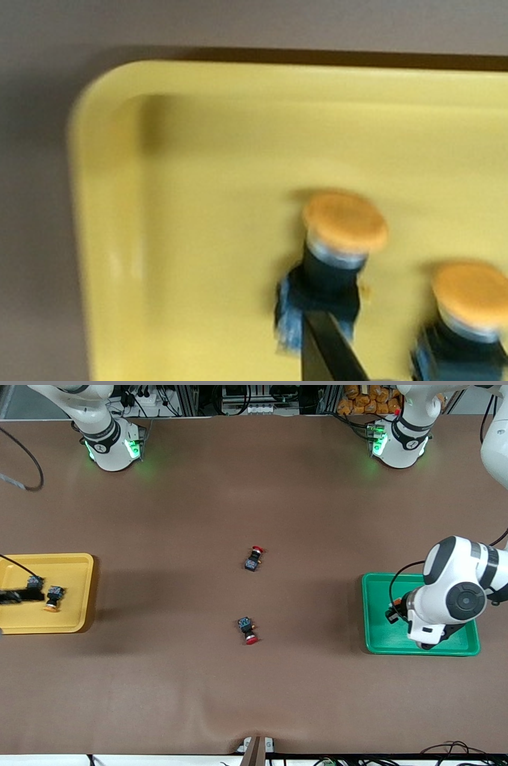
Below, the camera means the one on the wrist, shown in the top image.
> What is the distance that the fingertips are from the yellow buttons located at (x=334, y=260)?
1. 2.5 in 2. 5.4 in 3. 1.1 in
2
